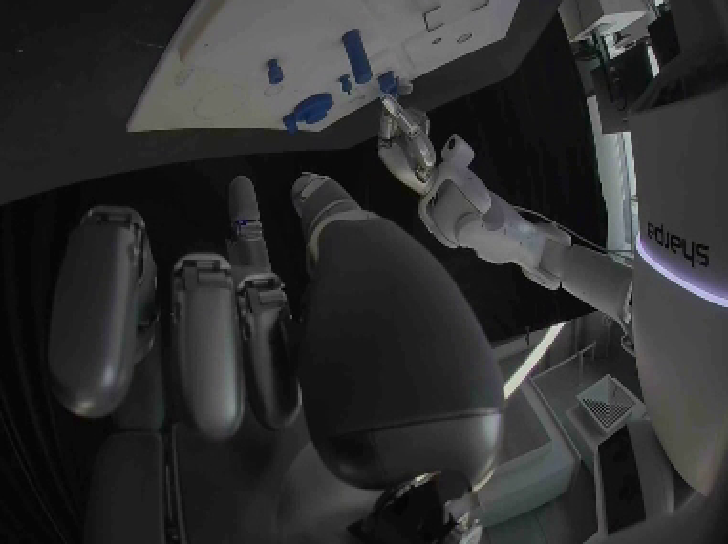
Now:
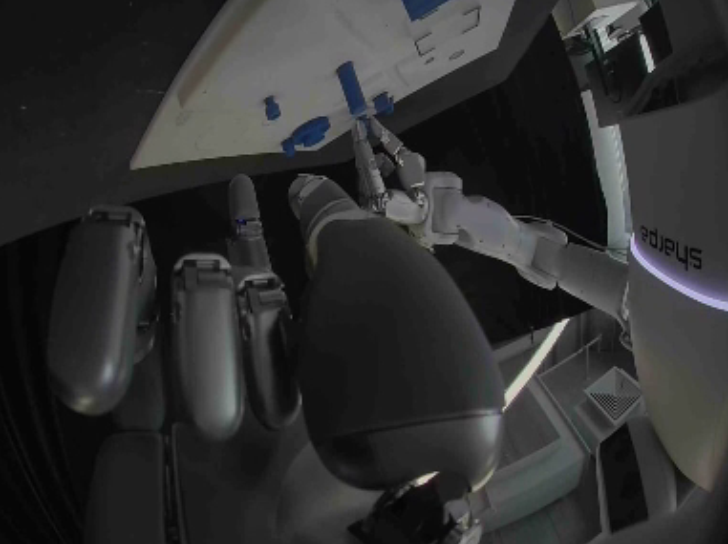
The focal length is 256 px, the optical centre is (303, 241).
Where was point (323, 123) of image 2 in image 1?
[327, 99]
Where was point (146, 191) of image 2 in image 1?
[143, 160]
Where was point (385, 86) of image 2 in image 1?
[391, 65]
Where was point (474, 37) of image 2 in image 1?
[483, 19]
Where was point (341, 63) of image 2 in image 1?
[347, 30]
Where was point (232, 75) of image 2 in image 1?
[235, 29]
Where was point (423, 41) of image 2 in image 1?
[431, 14]
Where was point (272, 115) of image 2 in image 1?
[274, 79]
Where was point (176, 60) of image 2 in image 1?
[178, 11]
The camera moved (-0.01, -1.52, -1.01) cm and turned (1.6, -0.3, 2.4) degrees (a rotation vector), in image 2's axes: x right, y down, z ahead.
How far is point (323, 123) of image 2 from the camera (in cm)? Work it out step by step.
In image 1: (327, 99)
Lens distortion: too large to triangulate
Depth by eye ≈ 35.0 cm
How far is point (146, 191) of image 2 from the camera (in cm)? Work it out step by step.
In image 1: (143, 160)
Lens distortion: too large to triangulate
Depth by eye ≈ 30.5 cm
